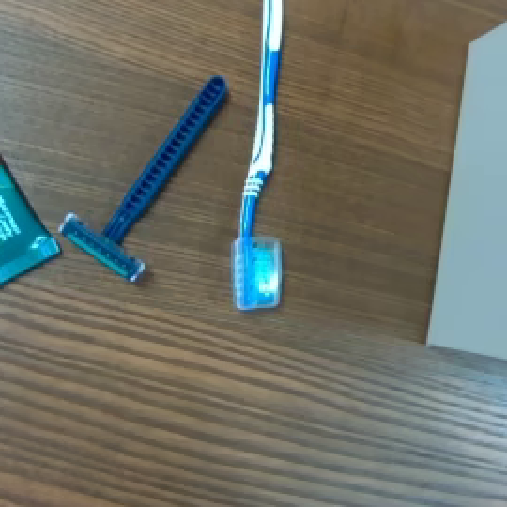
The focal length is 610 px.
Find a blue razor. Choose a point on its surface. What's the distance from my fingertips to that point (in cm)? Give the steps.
Where the fingertips would meet: at (238, 390), depth ≈ 9.5 cm
Blue razor: at (100, 245), depth ≈ 29.4 cm
Ahead = object depth - fingertip depth = 29.4 - 9.5 = 19.9 cm
Right of the fingertips ≈ -6.8 cm
Down from the fingertips ≈ 0.0 cm
Straight-line distance = sqrt(ahead^2 + right^2 + down^2) = sqrt(19.9^2 + (-6.8)^2 + 0.0^2) = 21.0 cm
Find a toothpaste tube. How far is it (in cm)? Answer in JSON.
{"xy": [12, 239], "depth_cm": 28.5}
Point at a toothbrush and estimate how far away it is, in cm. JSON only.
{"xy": [254, 248], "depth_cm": 31.4}
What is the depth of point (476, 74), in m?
0.358
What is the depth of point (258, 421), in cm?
30.7
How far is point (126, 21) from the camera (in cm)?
32.4
